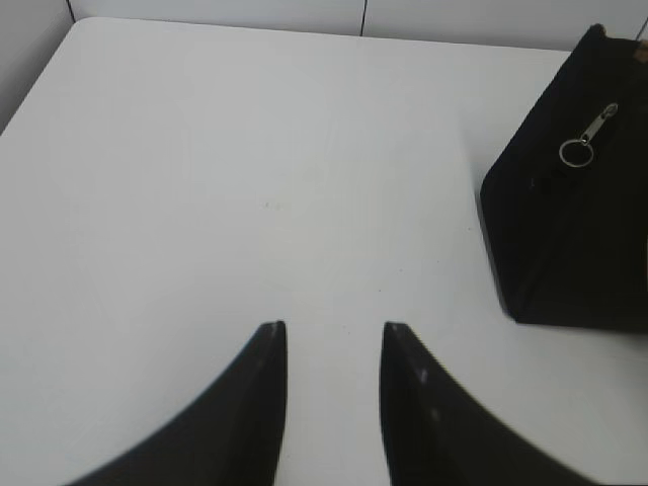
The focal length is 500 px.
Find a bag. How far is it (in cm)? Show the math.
Pixel: (563, 194)
Opposite edges: (563, 65), (563, 325)
Apparent size = 325 - 65 = 260 px
Actual size ~ 17.8 cm
Depth = focal length * actual size / apparent size = 500 * 17.8 / 260 = 34.2 cm
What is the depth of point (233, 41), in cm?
59.1
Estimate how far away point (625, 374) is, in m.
0.340
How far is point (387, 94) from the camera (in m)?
0.541
